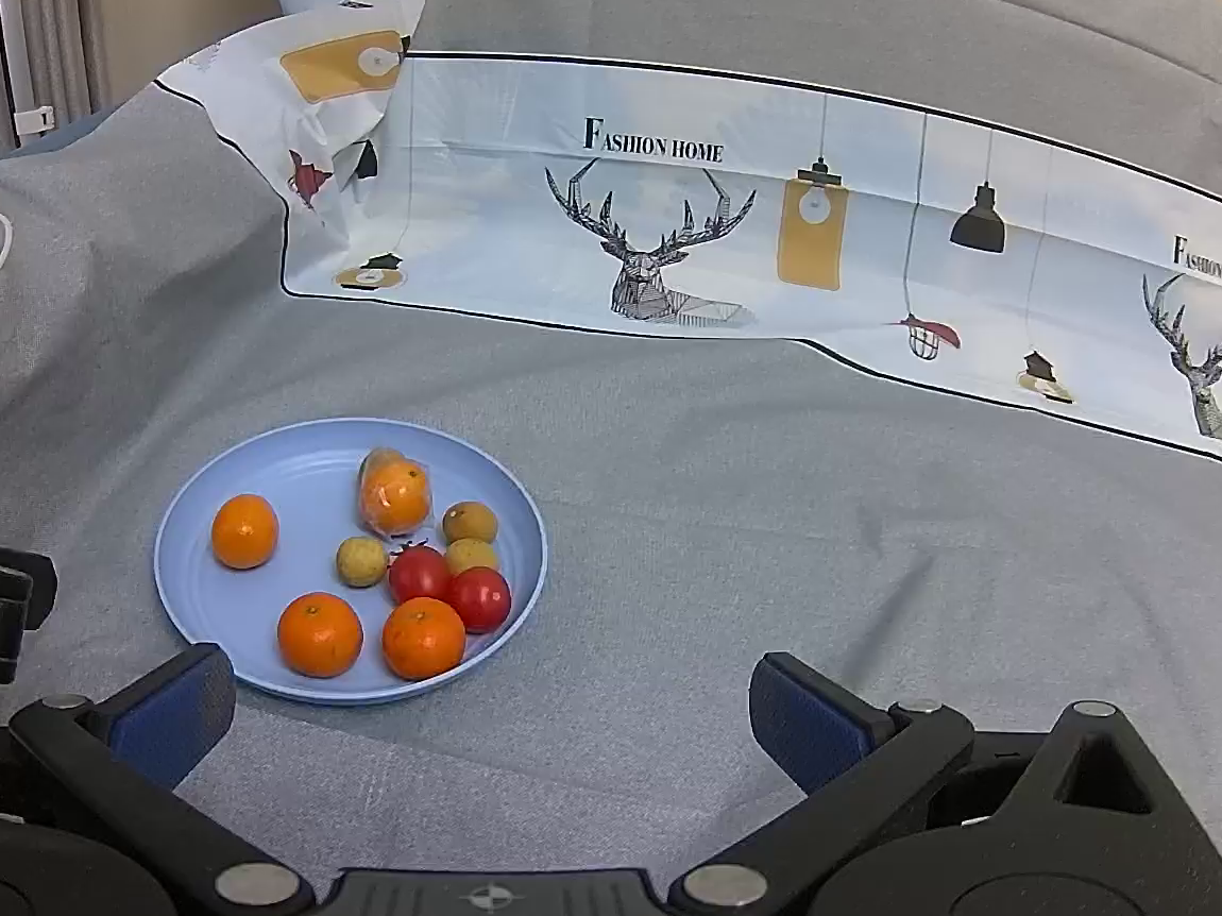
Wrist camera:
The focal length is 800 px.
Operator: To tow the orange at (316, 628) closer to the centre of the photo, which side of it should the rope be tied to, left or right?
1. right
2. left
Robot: 1
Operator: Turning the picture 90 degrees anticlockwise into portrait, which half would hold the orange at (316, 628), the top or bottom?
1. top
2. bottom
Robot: 2
